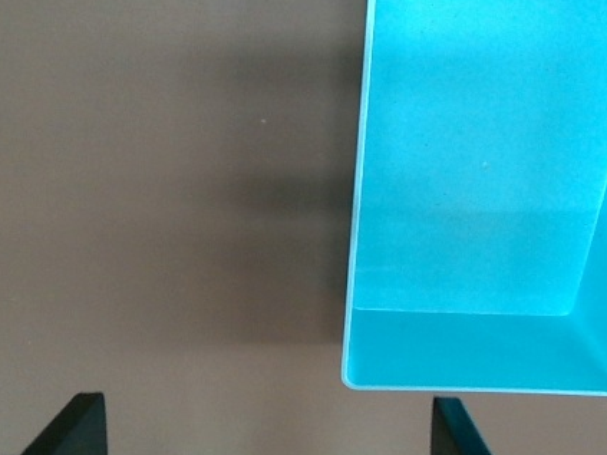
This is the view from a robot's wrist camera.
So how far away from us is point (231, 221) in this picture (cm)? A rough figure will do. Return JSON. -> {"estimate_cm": 50}
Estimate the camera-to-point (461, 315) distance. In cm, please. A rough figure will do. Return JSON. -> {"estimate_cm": 54}
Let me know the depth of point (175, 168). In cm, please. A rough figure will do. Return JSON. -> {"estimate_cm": 48}
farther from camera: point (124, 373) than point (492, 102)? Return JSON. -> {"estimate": true}
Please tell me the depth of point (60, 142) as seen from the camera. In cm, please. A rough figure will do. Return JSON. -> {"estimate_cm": 47}
